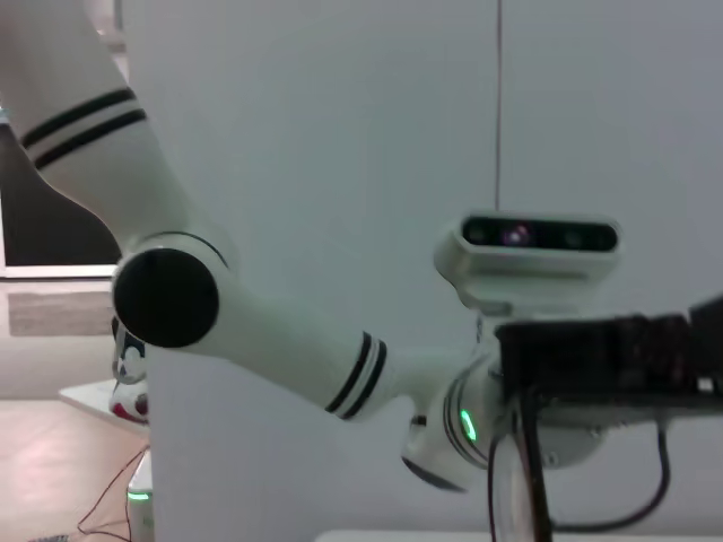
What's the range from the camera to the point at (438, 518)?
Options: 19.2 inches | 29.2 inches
29.2 inches
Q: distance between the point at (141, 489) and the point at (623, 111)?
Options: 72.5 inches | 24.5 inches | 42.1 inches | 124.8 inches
72.5 inches
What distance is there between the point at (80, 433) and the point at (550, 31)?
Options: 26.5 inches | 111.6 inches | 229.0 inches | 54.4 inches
111.6 inches
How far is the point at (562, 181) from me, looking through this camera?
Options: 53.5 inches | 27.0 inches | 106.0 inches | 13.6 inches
27.0 inches
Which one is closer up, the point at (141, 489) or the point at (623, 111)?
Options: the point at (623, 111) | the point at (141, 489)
the point at (623, 111)
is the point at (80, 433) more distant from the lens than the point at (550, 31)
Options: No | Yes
Yes
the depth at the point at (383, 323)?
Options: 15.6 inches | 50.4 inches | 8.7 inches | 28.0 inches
28.0 inches
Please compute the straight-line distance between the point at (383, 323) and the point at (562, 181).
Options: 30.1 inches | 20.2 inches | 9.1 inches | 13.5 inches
9.1 inches
